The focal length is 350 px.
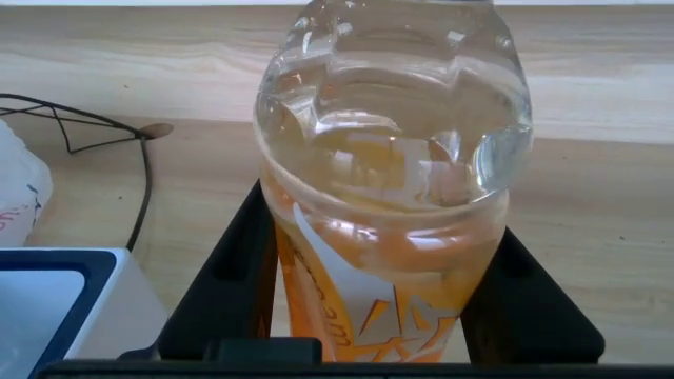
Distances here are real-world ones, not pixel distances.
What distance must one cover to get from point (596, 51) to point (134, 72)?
0.55 metres

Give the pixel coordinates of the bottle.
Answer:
(390,211)

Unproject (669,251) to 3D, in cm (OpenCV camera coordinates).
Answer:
(26.8, 4.9, 27.3)

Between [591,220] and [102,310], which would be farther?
[591,220]

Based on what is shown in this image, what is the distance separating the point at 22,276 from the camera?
0.604 feet

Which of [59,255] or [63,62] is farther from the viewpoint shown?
[63,62]

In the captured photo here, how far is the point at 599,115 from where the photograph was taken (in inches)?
14.90

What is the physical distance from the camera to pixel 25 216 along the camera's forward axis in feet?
0.98

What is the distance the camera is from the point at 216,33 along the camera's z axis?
0.42m

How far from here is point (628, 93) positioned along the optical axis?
0.36m

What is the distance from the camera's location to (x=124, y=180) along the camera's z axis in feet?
1.26

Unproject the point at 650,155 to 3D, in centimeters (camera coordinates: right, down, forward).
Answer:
(34.8, -3.7, 37.5)

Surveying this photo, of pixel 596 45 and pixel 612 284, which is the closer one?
pixel 612 284

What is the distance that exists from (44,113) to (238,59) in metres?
0.30

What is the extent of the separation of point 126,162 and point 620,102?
1.834 ft

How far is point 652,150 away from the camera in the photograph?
38.2 centimetres

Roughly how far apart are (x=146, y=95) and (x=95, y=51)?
0.08 meters

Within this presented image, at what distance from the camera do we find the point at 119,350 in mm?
181

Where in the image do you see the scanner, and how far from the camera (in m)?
(53, 305), 0.172 m
